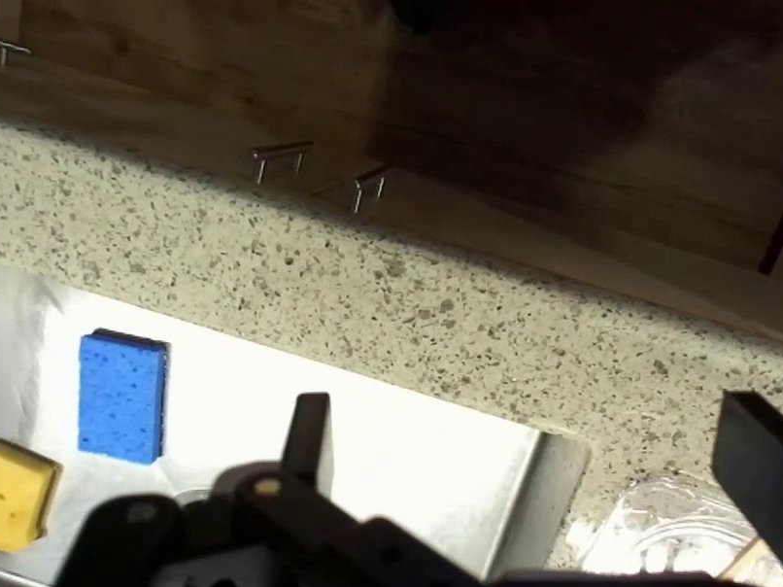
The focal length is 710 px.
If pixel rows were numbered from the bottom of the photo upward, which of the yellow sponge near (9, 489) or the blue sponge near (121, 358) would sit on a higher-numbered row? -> The blue sponge.
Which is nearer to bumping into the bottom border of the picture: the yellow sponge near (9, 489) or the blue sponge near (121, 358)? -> The yellow sponge.
